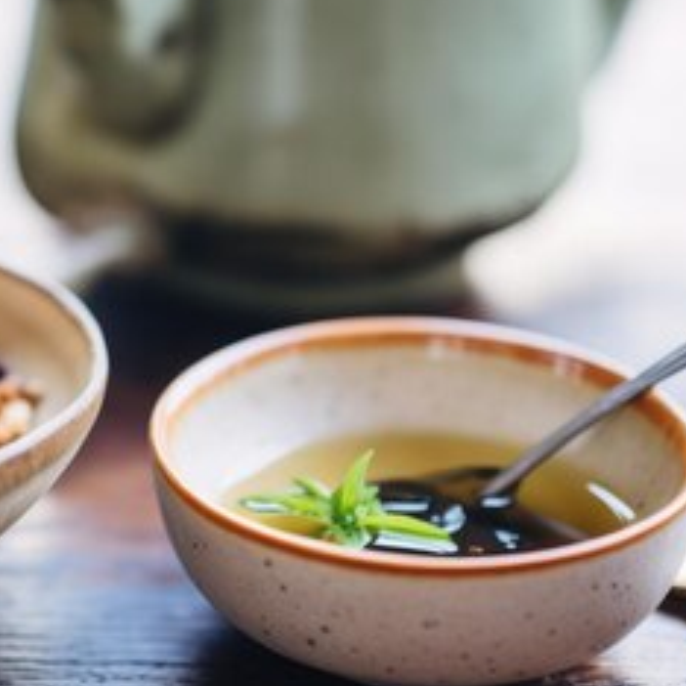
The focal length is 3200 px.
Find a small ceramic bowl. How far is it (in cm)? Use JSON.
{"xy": [414, 587], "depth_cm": 62.2}
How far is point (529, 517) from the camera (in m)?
0.693
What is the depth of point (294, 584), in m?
0.633
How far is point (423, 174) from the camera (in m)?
0.794
